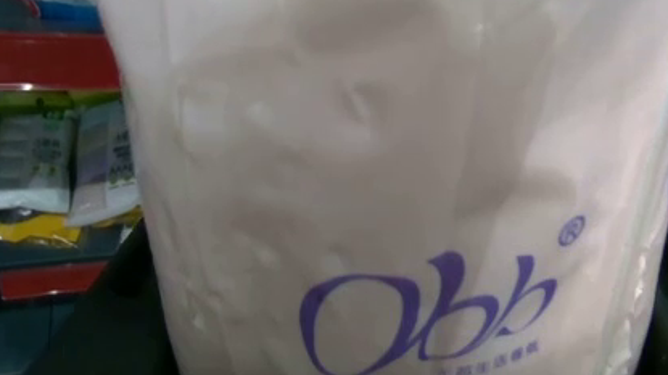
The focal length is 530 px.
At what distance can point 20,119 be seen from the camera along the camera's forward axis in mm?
715

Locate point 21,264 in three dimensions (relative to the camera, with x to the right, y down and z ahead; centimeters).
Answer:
(-38.7, 9.5, 67.2)

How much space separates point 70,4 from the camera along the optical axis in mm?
342

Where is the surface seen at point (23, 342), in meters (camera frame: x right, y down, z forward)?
(-0.551, 0.273, 0.968)

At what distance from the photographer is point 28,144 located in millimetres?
702

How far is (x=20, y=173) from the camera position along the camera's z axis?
0.677 meters

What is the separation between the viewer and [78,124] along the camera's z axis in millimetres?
746

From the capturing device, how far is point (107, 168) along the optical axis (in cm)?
68.9

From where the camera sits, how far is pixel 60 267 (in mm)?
686

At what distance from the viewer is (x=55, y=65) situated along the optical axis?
358mm

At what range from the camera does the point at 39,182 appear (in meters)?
0.678
